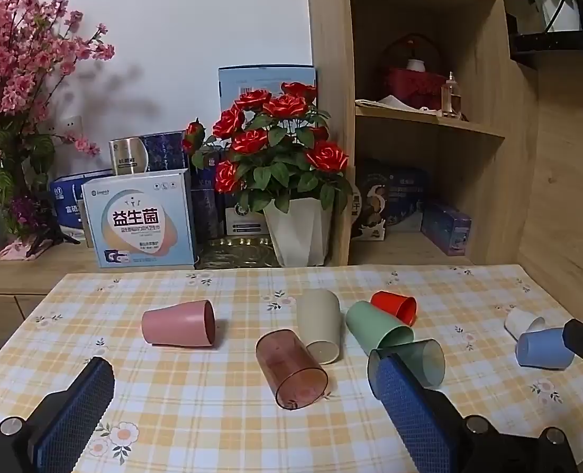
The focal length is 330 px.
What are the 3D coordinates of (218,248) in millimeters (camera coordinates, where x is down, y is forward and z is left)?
(33, 892, 203)

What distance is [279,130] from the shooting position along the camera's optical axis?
57.1 centimetres

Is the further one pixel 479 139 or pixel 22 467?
pixel 479 139

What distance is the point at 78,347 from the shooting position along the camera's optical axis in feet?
1.44

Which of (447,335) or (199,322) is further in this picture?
(447,335)

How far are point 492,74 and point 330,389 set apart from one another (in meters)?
0.83

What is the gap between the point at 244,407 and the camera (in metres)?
0.37

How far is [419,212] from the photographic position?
1021 millimetres

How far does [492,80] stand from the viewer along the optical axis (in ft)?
2.16

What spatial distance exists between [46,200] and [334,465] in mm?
1104

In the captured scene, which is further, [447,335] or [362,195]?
[362,195]

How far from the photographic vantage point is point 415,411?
0.265 feet

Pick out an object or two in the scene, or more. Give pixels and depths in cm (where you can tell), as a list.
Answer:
- red cup (395, 307): 50.0 cm
- checked table (193, 468): 27.7 cm
- beige cup (320, 325): 45.3 cm
- dark teal clear cup (418, 360)
- light green cup (375, 328): 44.0 cm
- pink cup (178, 324): 44.4 cm

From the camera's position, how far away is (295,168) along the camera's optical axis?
61.4cm

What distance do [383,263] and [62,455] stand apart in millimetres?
824

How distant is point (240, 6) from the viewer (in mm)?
813

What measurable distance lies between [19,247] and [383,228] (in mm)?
1221

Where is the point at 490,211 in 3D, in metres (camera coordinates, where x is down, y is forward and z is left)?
(-0.078, 0.755, -0.537)
